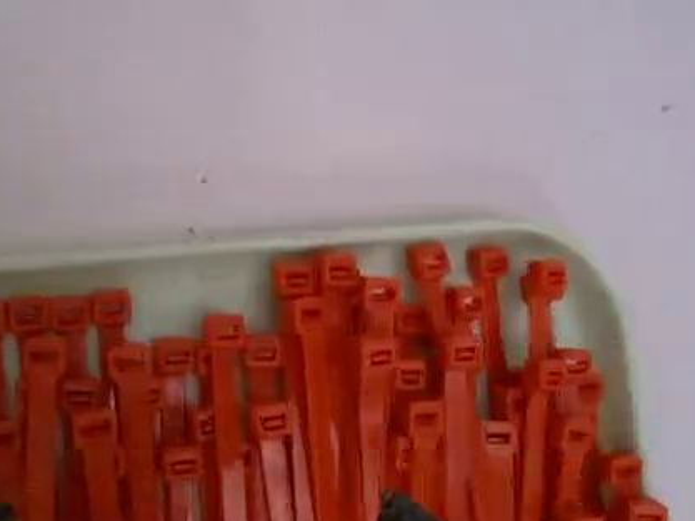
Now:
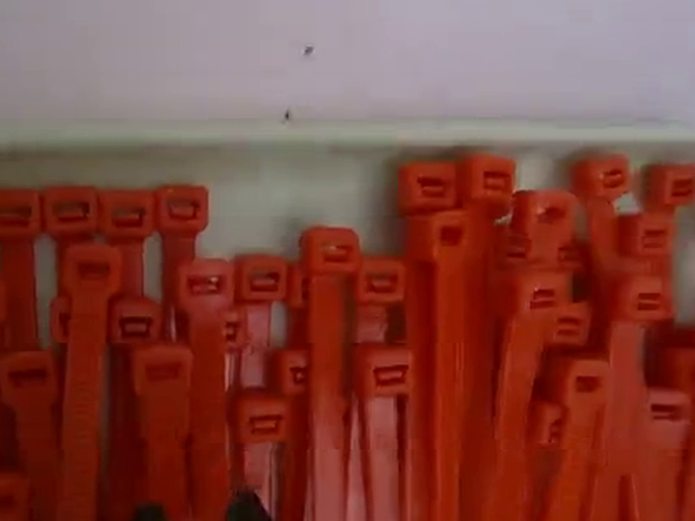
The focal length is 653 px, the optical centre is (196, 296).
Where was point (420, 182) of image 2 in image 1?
[286, 277]
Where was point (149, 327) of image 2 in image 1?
[90, 397]
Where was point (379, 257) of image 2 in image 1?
[261, 333]
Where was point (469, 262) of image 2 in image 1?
[328, 333]
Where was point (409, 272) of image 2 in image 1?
[283, 343]
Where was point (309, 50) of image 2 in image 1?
[204, 179]
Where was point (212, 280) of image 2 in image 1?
[135, 359]
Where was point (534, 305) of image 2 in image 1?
[374, 363]
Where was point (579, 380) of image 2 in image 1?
[418, 417]
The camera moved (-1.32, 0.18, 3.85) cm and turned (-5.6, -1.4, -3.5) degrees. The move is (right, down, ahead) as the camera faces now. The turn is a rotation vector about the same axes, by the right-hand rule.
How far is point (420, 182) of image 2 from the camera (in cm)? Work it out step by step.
Same point in image 1: (286, 277)
Lens distortion: small
Without the rotation = (286, 277) rotated by (5.6, 1.4, 3.5) degrees = (306, 219)
Disparity in x = 306 − 420 = -114 px
Pixels from centre = 306 − 196 = 110 px
Depth = (focal length × move right − pixels from centre × move ahead) / disparity = (653 × (-1.32) − 110 × 3.85) / (-114) = (-861.96 − 423.5) / (-114) = -1285.46 / (-114) = 11.3 cm
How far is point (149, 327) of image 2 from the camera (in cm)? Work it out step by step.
Same point in image 1: (90, 397)
Lens distortion: small
Without the rotation = (90, 397) rotated by (5.6, 1.4, 3.5) degrees = (103, 326)
Disparity in x = 103 − 149 = -46 px
Pixels from centre = 103 − 196 = -93 px
Depth = (focal length × move right − pixels from centre × move ahead) / disparity = (653 × (-1.32) − (-93) × 3.85) / (-46) = (-861.96 − (-358.05)) / (-46) = -503.91 / (-46) = 11.0 cm
